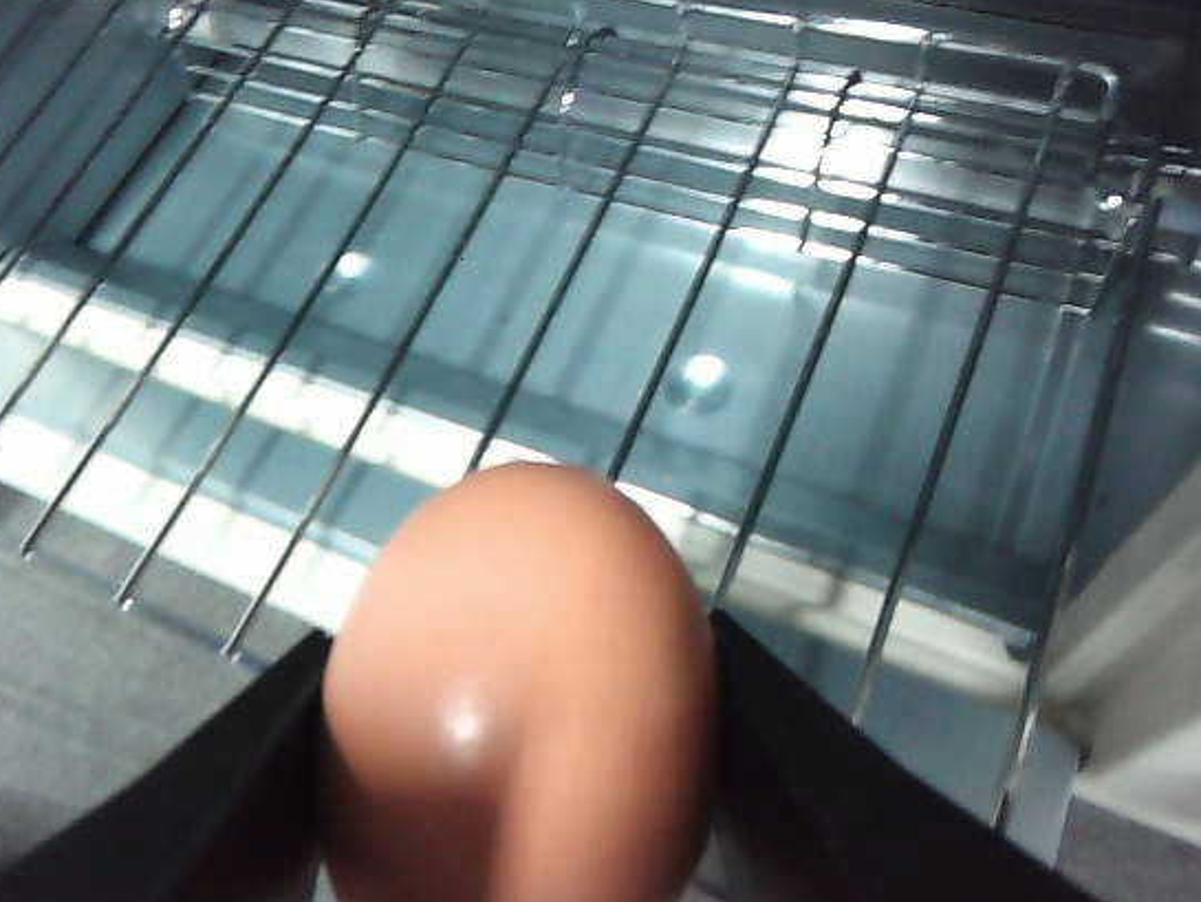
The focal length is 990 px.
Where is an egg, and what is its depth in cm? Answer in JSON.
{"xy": [518, 693], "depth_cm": 8.6}
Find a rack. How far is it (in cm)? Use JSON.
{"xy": [518, 263], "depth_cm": 26.3}
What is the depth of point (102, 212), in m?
0.294
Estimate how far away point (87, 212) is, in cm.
28.8
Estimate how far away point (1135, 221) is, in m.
0.214
